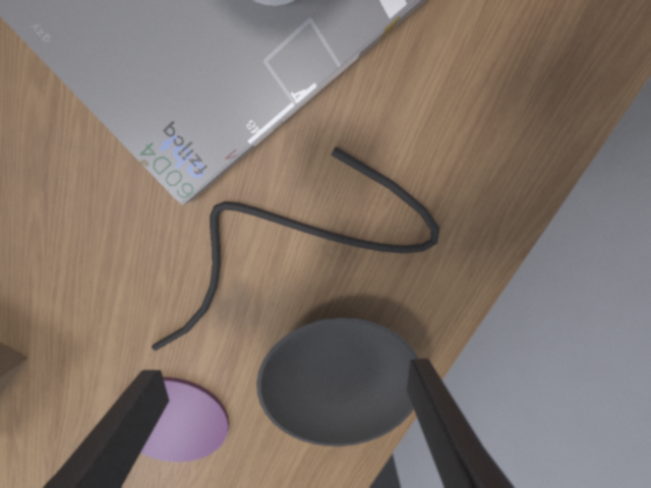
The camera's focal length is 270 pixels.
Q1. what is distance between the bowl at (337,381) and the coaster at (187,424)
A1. Just about 133 millimetres.

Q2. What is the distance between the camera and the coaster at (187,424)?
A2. It's 228 millimetres away.

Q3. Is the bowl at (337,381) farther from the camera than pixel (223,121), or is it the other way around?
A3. I think the bowl at (337,381).

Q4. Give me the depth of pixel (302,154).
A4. 162 millimetres or so.

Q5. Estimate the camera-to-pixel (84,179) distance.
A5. Looks like 163 millimetres.

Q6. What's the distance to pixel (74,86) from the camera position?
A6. Roughly 135 millimetres.

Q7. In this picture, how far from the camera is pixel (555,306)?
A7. Close to 503 millimetres.

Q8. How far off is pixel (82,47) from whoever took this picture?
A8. Approximately 130 millimetres.

